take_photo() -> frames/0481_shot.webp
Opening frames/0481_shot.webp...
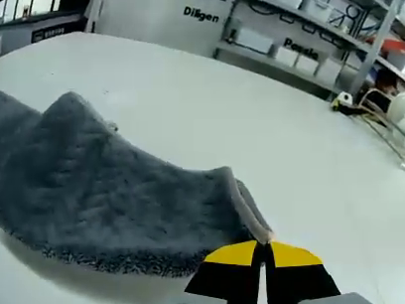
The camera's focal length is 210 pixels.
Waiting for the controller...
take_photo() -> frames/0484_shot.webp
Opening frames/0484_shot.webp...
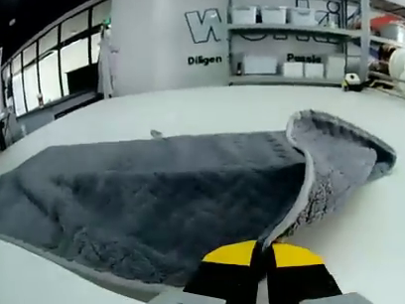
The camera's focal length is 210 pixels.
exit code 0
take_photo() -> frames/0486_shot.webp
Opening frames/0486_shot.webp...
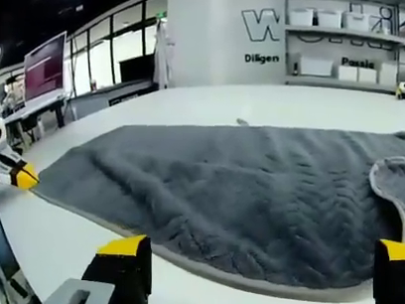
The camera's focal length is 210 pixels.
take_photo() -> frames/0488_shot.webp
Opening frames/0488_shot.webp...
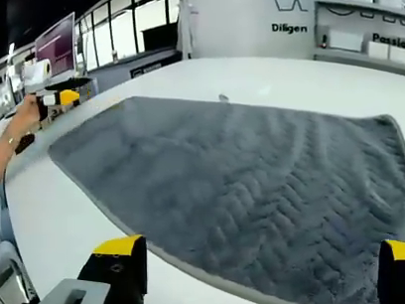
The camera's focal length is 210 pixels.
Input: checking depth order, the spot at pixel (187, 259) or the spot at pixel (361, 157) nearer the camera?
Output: The spot at pixel (187, 259).
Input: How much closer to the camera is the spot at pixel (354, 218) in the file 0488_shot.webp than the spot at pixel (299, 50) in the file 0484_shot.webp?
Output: 2.10 m.
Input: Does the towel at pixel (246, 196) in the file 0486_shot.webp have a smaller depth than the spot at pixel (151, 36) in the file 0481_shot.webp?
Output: Yes.
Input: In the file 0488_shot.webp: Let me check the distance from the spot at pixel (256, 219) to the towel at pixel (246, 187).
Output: 0.05 m.
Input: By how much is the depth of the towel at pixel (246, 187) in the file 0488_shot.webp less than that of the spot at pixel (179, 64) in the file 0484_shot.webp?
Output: 2.41 m.
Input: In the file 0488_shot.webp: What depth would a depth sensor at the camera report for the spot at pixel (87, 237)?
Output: 0.20 m.
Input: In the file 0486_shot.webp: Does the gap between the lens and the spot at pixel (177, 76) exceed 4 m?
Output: No.
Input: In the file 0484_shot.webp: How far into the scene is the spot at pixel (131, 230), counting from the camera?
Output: 0.17 m.
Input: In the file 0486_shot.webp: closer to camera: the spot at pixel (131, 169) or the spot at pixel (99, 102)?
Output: The spot at pixel (131, 169).
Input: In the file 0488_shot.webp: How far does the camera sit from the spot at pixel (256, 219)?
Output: 0.18 m.
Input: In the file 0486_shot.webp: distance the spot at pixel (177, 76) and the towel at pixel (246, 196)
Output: 2.90 m.
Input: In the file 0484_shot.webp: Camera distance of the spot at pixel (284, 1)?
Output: 2.03 m.
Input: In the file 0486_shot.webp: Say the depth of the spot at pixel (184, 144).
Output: 0.37 m.
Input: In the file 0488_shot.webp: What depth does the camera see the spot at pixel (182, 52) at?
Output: 2.57 m.
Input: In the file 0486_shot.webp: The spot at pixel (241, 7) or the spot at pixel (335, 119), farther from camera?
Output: The spot at pixel (241, 7).
